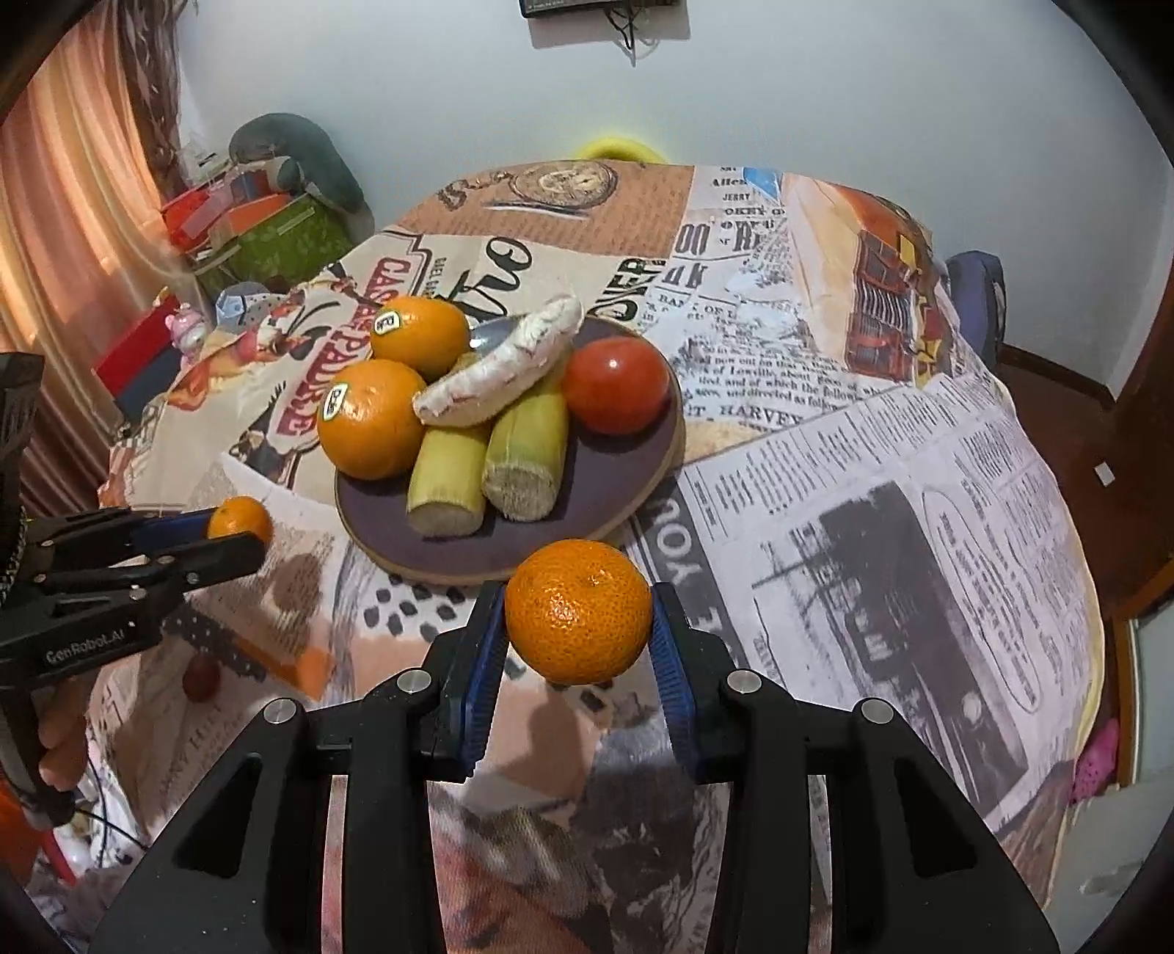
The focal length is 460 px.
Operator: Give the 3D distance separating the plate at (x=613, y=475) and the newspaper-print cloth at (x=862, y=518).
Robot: 12.4 cm.
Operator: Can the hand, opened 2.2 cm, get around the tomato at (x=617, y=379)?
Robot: No.
